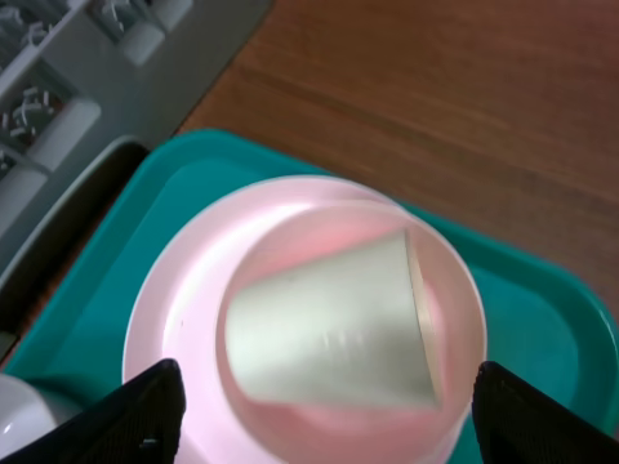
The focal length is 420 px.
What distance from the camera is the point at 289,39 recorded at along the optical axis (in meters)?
0.321

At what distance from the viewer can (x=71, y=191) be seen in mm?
271

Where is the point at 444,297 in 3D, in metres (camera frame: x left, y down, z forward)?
(-0.067, 0.032, 0.205)

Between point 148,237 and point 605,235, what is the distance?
27.7 centimetres

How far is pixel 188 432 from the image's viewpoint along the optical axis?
229mm

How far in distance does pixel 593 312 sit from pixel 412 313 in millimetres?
108

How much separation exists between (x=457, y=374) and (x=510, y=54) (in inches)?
8.28

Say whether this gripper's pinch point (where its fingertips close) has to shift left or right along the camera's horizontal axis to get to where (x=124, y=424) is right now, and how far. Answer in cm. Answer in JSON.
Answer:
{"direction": "left", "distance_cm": 3.4}

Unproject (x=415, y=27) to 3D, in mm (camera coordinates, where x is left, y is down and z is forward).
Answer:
(-77, -147, 295)

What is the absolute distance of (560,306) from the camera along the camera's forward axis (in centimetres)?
20.5

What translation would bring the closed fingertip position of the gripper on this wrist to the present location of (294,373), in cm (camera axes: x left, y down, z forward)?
(0.9, 2.1, 7.1)

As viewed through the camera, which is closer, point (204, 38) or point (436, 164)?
point (436, 164)

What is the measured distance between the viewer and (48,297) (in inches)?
11.51

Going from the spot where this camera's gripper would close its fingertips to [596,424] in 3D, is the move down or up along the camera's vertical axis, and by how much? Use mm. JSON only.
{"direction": "down", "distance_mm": 52}

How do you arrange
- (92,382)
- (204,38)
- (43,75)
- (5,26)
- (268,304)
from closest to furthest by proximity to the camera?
(268,304) → (43,75) → (92,382) → (204,38) → (5,26)

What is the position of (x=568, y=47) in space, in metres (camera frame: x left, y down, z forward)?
(-0.167, -0.120, 0.260)

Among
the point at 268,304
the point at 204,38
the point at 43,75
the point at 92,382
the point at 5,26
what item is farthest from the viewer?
the point at 5,26

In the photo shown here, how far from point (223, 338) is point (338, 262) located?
66mm

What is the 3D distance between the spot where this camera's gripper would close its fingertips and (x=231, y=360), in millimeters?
94

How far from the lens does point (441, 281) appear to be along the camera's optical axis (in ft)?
0.672

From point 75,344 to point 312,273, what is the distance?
189mm

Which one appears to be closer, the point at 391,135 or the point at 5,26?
the point at 391,135

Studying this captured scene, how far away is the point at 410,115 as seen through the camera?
0.892 ft

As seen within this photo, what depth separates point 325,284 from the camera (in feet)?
0.550

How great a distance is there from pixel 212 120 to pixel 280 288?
0.592 ft

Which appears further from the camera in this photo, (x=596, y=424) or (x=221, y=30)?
(x=221, y=30)

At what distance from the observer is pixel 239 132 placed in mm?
302
